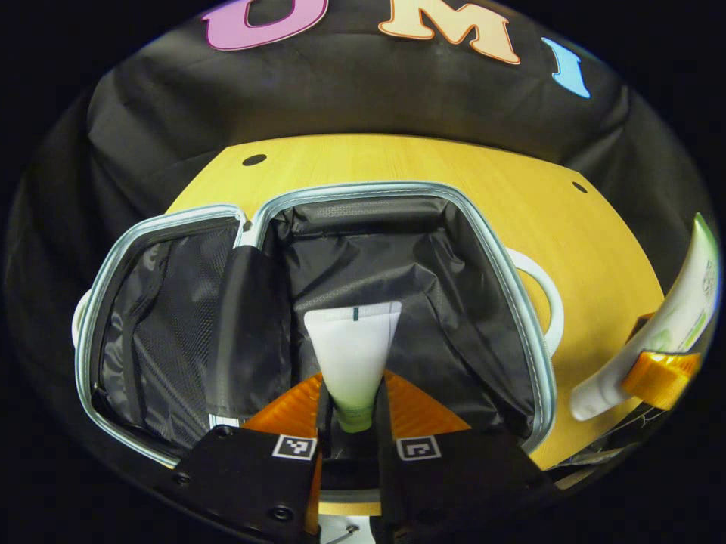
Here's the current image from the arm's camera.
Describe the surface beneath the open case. a light yellow wooden tabletop
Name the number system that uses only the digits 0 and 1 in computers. binary
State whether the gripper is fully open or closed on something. closed on something
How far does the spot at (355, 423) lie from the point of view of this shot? 11.2 cm
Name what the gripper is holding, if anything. a white and green tube
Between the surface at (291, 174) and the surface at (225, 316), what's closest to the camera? The surface at (225, 316)
